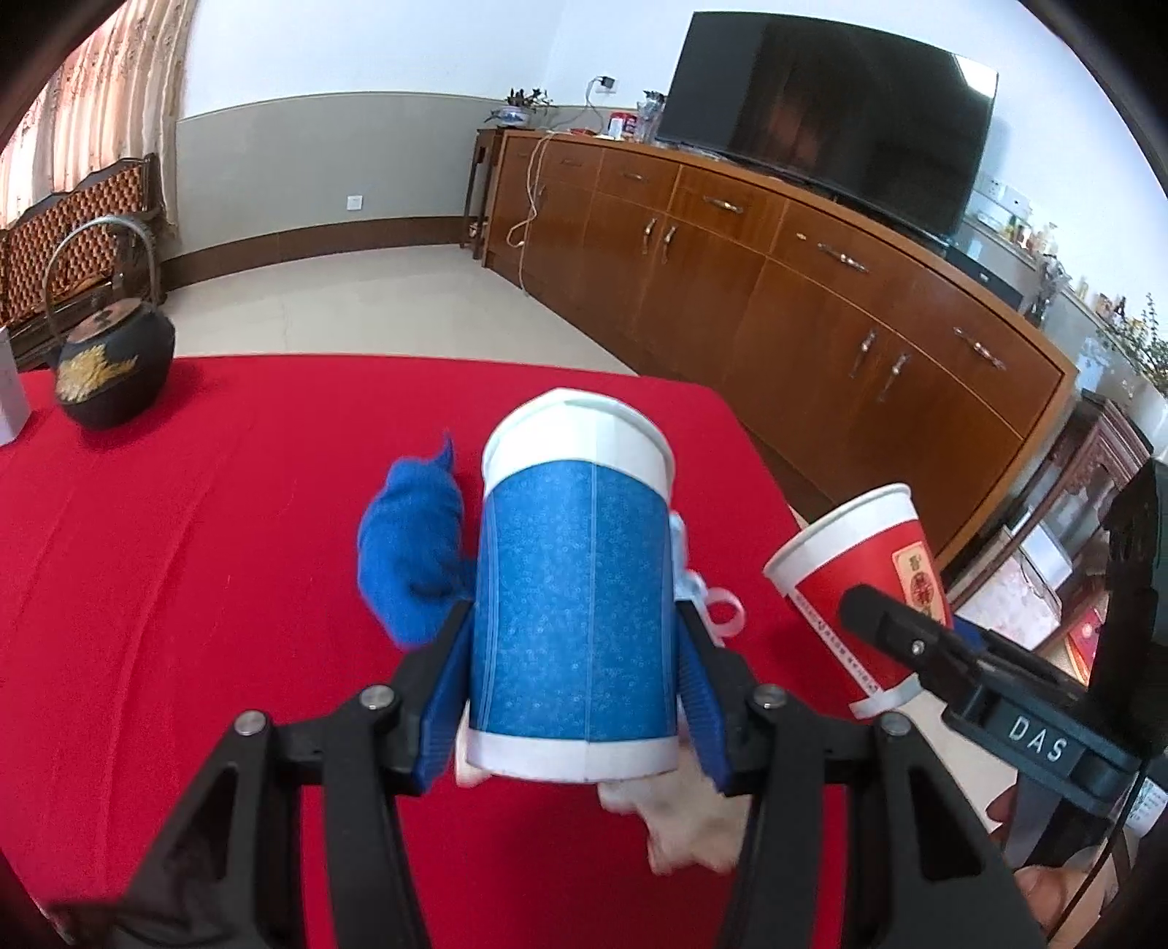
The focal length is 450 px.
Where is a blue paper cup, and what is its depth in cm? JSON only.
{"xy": [574, 663], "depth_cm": 8.4}
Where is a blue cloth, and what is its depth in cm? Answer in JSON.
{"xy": [411, 565], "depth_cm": 18.7}
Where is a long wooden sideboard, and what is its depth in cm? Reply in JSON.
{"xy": [866, 363], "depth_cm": 83.3}
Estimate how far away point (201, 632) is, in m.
0.17
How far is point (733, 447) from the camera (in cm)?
39.4
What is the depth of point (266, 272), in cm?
173.5
